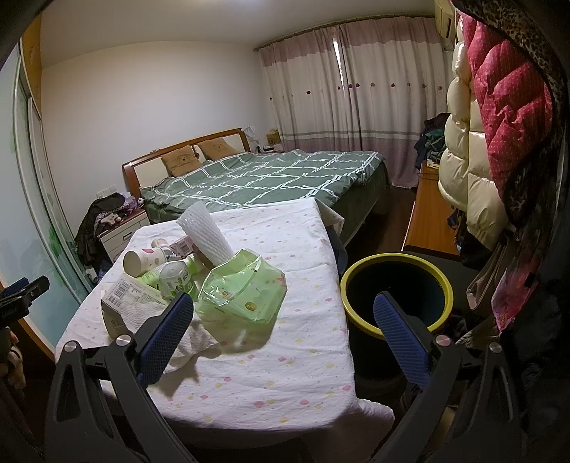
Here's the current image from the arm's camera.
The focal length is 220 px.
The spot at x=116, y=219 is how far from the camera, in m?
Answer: The distance from the camera to the spot at x=116, y=219 is 1.674 m.
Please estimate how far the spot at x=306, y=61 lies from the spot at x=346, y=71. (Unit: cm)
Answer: The estimated distance from the spot at x=346, y=71 to the spot at x=306, y=61 is 67.0 cm.
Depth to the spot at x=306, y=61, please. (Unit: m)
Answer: The estimated depth of the spot at x=306, y=61 from the camera is 2.579 m.
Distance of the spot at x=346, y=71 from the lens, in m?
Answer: The distance from the camera to the spot at x=346, y=71 is 2.363 m.
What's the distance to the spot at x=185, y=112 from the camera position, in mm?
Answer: In camera coordinates, the spot at x=185, y=112 has a depth of 2383 mm.
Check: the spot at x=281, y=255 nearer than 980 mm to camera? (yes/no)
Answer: yes
